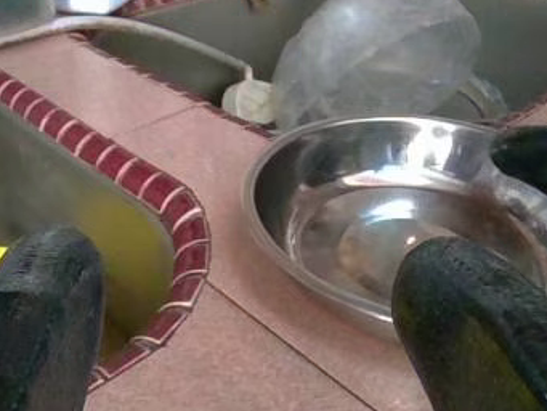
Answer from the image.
(1) Is the distance from the camera to the spot at [198, 185] smaller than the distance from the camera to the spot at [79, 333]? (Y/N)
Solution: N
(2) The spot at [416, 137] vs the spot at [387, 355]: how much deeper into the scene is the first, in mm?
Solution: 83
(3) For this image, determine the depth of the spot at [146, 175]. Use mm.
Solution: 324
(4) What distance separates the spot at [295, 376] from the camera, in mm?
Solution: 218
(5) Tell me the distance between the camera and the spot at [520, 373]. Use mm.
Solution: 71
